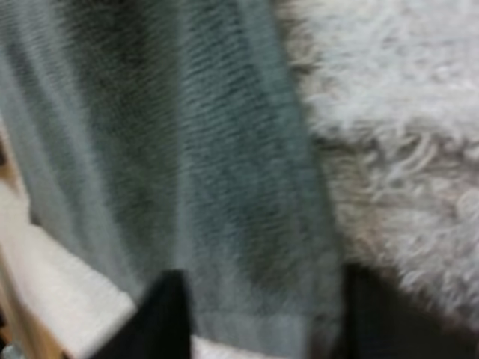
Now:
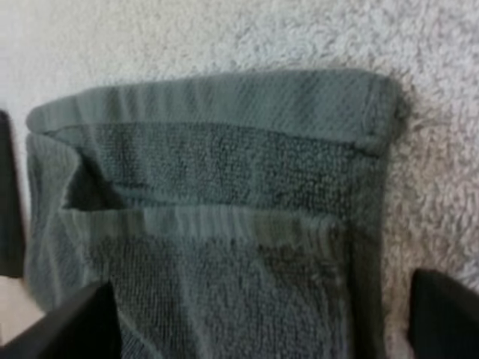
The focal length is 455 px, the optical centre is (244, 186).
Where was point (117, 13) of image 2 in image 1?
out of view
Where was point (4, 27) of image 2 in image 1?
out of view
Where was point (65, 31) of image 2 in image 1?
out of view
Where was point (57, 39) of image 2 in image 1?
out of view
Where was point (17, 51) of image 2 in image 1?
out of view
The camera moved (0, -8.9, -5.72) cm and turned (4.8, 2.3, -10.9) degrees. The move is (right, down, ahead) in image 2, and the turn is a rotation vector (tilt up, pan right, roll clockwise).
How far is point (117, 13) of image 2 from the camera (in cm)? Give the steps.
Match in image 1: out of view, so can't triangulate
Depth ≈ 20.2 cm
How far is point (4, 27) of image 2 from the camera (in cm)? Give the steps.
Match in image 1: out of view, so can't triangulate
Depth ≈ 31.7 cm
